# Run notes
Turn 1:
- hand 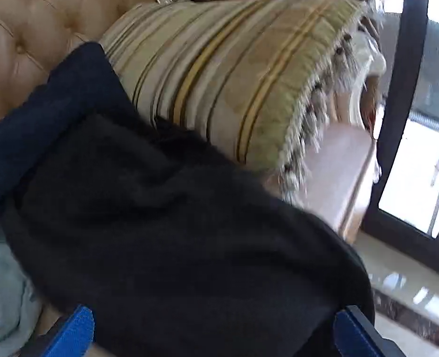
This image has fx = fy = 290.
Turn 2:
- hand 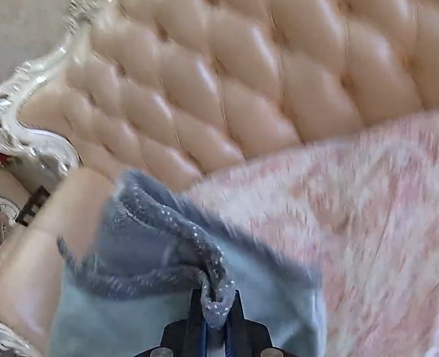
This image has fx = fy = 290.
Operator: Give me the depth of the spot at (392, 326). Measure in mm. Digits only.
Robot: 195
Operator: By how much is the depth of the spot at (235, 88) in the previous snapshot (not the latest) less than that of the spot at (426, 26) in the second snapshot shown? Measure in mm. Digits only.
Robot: 47
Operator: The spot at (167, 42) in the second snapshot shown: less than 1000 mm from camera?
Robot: Yes.
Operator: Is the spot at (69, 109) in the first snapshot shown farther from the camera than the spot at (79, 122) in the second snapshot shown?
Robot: No.
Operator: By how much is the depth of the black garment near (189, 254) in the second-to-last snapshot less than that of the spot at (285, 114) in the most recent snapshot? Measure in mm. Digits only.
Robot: 336
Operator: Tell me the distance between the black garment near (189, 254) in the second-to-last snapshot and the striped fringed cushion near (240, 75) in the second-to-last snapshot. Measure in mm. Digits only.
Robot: 196
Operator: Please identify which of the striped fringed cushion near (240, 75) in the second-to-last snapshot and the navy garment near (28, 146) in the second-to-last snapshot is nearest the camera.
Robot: navy garment
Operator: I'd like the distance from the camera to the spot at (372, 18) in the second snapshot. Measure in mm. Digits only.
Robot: 372
